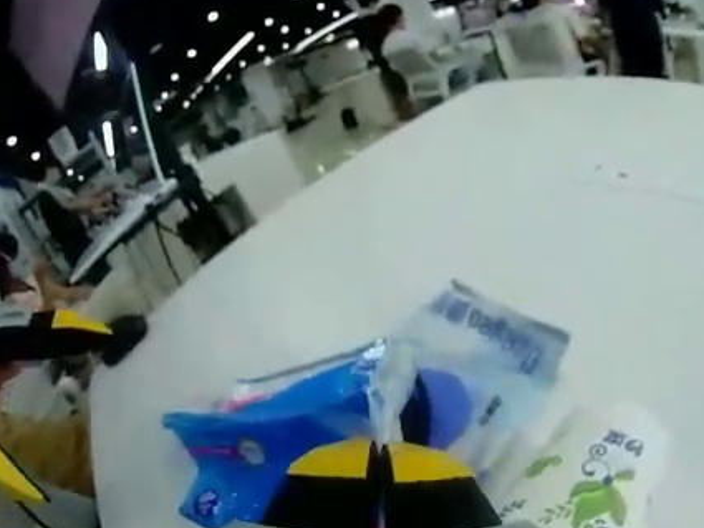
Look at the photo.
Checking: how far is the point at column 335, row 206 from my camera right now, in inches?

about 20.3 in

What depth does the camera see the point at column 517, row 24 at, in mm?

about 1739 mm

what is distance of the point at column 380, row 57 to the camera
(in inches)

about 114.8 in

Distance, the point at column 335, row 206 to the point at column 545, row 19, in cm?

about 216.3 cm

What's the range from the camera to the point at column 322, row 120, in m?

about 4.738 m

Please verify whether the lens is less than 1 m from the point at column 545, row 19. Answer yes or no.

no

